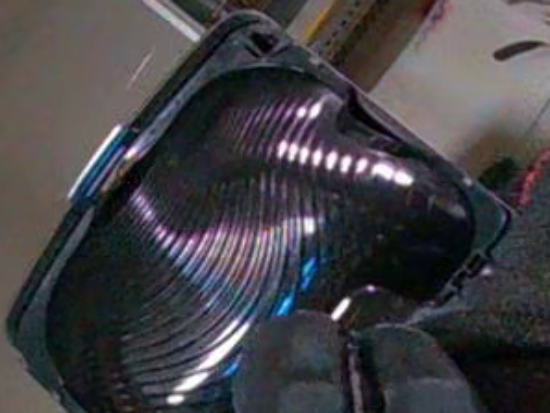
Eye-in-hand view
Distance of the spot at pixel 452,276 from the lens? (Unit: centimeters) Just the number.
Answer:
76.2
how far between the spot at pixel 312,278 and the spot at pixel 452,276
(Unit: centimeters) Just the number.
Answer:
14.9
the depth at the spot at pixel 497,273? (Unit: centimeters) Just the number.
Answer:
11.5
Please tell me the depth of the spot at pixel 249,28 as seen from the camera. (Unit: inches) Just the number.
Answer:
34.9
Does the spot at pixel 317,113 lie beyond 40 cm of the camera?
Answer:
Yes
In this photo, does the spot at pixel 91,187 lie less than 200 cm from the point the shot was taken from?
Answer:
Yes
